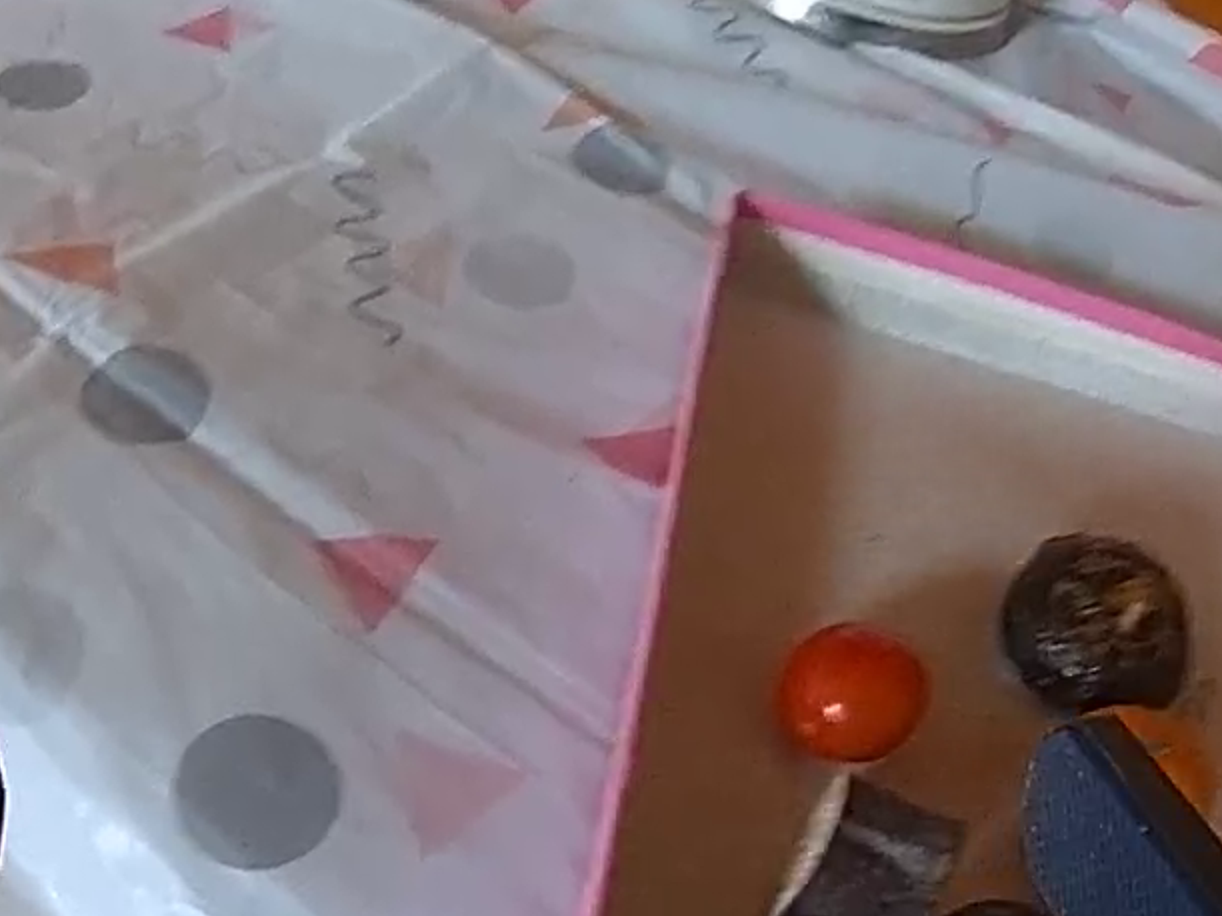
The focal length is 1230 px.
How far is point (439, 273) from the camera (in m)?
0.33
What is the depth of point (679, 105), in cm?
40.1
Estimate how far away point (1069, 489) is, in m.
0.30
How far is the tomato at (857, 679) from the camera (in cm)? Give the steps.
Real size ~ 2.7 cm
Edge pixels: (819, 757), (881, 633)
Apparent size = sqrt((881 - 819)**2 + (757 - 633)**2) = 139 px
Distance = focal length * real size / apparent size = 1230 * 2.7 / 139 = 23.9 cm
